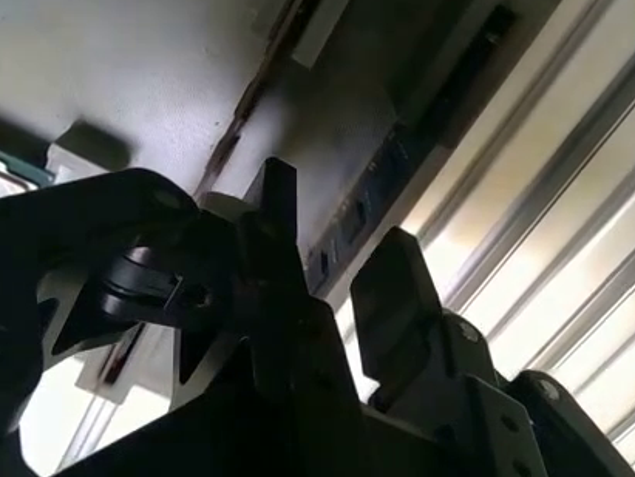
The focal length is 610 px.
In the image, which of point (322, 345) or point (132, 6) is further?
point (132, 6)

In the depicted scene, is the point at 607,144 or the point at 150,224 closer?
the point at 150,224

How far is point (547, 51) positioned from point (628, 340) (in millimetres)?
98

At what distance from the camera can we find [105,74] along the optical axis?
5.89 inches

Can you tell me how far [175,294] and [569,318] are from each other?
0.441ft

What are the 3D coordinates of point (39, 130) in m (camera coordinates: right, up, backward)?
(-0.072, 0.028, -0.157)

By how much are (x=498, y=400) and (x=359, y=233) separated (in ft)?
0.224

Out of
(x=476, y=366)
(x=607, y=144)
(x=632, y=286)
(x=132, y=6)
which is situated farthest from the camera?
(x=632, y=286)

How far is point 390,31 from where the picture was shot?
0.144 meters

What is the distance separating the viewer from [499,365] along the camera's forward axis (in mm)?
200

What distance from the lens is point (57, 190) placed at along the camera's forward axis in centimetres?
9.8

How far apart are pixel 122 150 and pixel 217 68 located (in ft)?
0.110

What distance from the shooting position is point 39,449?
0.726 feet

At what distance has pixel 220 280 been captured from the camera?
0.108 m

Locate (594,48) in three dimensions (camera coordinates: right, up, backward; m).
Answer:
(0.069, 0.047, -0.153)

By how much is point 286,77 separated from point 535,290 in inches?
3.91

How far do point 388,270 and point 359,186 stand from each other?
0.031 m

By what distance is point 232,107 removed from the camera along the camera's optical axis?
153 millimetres

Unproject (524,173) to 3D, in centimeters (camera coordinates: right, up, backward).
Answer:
(5.7, 1.8, -16.9)

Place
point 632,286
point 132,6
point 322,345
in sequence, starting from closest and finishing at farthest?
point 322,345 → point 132,6 → point 632,286

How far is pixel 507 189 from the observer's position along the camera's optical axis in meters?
0.171

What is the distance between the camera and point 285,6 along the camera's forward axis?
0.129 metres

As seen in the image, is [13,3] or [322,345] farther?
[13,3]
